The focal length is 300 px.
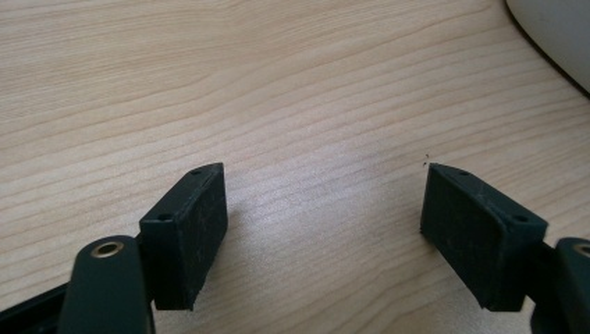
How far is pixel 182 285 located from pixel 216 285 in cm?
3.2

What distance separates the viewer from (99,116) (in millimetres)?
128

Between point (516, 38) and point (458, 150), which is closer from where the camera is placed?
point (458, 150)

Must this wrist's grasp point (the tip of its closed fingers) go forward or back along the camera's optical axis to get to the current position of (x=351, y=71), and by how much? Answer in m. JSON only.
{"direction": "forward", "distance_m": 0.030}

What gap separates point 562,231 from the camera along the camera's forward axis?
105 millimetres

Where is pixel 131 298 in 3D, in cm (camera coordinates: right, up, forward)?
(-2.7, -2.2, 5.0)

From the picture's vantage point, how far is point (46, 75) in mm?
140

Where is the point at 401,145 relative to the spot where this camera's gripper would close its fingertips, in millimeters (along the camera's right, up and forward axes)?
(34, 16, 9)

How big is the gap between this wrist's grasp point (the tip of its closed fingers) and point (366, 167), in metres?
0.020

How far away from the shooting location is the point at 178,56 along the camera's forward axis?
147mm

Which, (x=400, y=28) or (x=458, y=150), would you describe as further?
(x=400, y=28)

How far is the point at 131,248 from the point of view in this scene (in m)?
0.062

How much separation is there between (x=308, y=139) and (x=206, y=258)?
6.5cm

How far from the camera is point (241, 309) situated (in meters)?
0.092

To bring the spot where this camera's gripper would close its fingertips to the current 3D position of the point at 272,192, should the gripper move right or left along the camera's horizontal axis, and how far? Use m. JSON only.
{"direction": "left", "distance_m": 0.018}

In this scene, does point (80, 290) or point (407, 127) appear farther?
point (407, 127)

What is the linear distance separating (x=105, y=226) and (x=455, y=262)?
11.1cm

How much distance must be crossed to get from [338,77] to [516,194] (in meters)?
0.087

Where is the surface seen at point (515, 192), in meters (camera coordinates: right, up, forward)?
(0.083, -0.009, 0.112)

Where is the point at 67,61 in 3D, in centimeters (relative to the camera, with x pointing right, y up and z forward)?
(-11.0, 5.1, 14.5)

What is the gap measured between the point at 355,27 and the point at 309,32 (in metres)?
0.025

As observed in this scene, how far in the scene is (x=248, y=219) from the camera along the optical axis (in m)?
0.107

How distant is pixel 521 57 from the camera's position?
0.489 feet

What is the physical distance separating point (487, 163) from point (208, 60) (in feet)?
0.431

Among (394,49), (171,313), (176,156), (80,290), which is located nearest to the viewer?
(80,290)

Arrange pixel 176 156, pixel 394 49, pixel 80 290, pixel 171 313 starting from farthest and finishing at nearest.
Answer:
pixel 394 49
pixel 176 156
pixel 171 313
pixel 80 290

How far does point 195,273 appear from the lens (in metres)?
0.070
